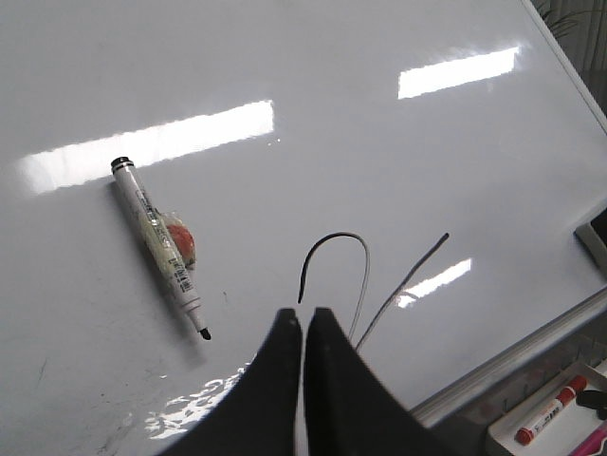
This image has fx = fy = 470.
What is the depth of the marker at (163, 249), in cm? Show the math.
Real size ≈ 13.6 cm
Edges: (117, 157), (208, 339)
Size in the image = sqrt((208 - 117)^2 + (339 - 157)^2) = 203 px
Distance = focal length * real size / size in the image = 470 * 13.6 / 203 = 31.5 cm
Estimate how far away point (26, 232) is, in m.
0.290
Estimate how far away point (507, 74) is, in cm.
58.6
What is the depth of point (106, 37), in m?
0.359
